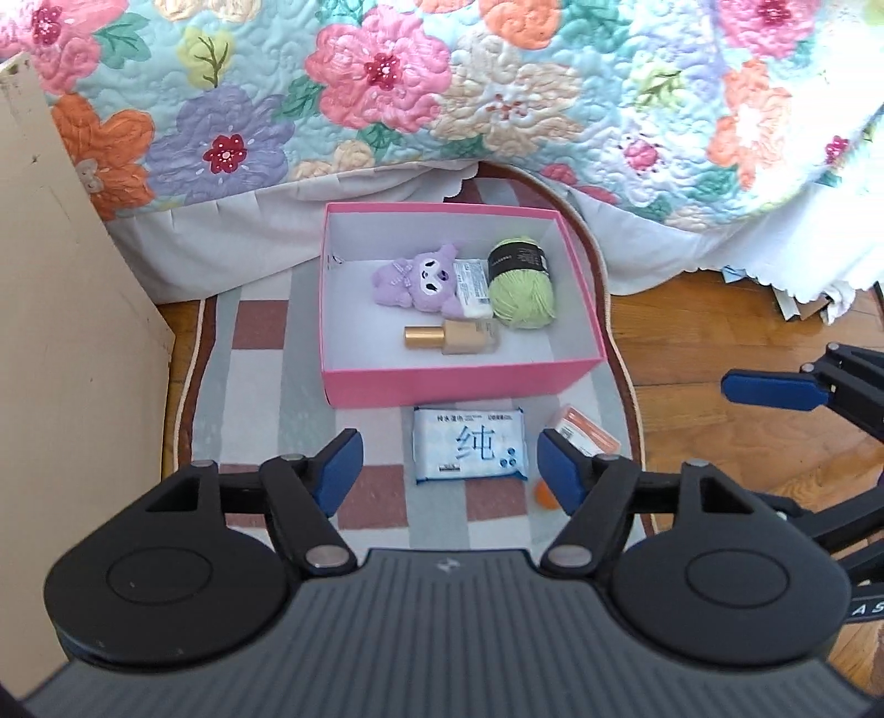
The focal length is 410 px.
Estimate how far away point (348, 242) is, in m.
0.483
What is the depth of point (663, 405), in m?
0.521
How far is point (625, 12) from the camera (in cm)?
24.5
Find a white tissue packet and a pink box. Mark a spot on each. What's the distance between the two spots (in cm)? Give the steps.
White tissue packet: at (456, 442), depth ≈ 42.3 cm
Pink box: at (357, 225), depth ≈ 45.9 cm
Offset in the image plane ≈ 26.5 cm
Depth offset = 45.9 − 42.3 = 3.6 cm
Straight-line distance = √(offset in the image plane² + depth offset²) = √(26.5² + 3.6²) = 26.7 cm
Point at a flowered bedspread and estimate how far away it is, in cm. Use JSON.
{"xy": [685, 113], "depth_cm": 31.0}
